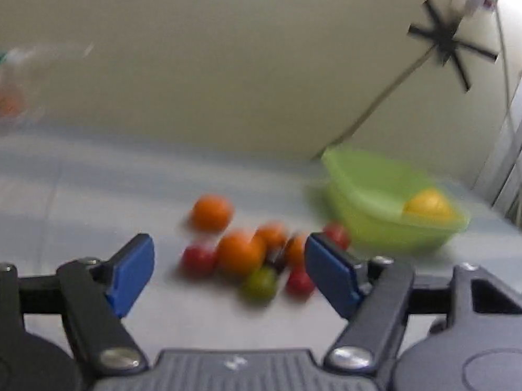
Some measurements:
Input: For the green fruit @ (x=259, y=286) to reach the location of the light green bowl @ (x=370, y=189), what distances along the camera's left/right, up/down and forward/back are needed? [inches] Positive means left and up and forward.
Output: -7, 2, 10
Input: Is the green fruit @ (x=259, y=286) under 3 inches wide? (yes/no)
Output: Yes.
